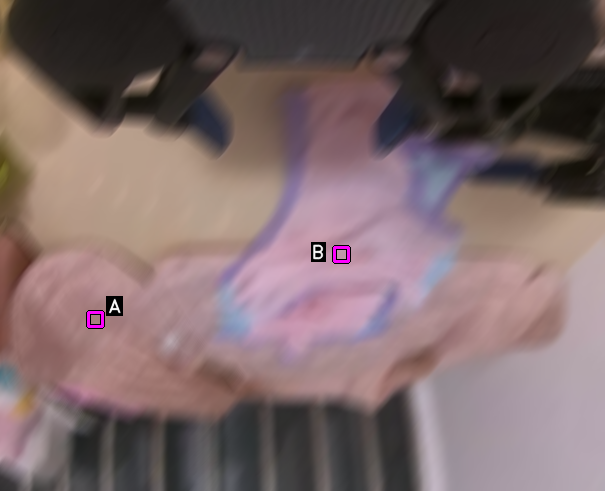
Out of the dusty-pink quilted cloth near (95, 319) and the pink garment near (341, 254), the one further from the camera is the dusty-pink quilted cloth.
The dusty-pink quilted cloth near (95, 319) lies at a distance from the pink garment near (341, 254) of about 34.2cm.
